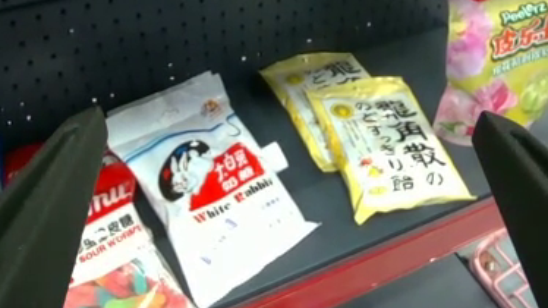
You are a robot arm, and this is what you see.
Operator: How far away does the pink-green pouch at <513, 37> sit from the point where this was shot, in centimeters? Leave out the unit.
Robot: 50.3
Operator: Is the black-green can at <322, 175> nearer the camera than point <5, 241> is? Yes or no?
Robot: Not visible
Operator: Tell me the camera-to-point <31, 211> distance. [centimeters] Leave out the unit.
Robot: 9.2
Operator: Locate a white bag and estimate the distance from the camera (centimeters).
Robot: <207, 189>, 47.0 centimetres
